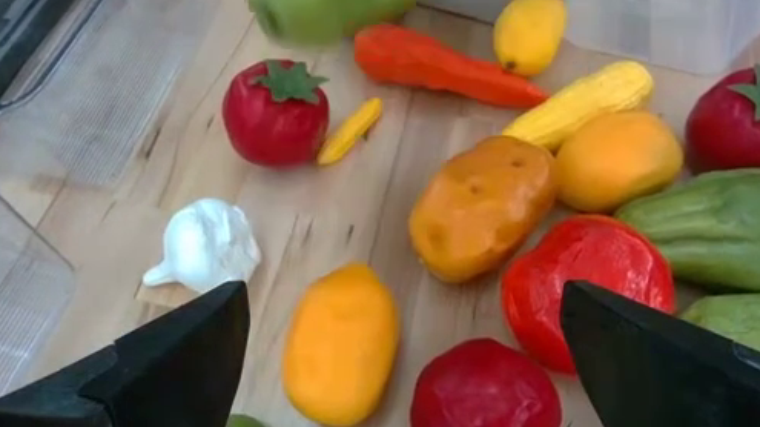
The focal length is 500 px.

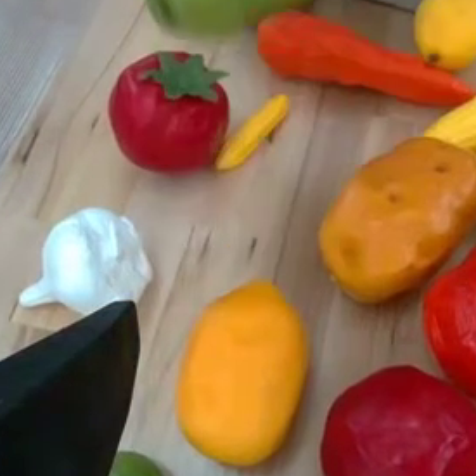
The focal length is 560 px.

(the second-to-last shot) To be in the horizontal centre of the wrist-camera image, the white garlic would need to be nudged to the right.
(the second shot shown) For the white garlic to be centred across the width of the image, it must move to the right.
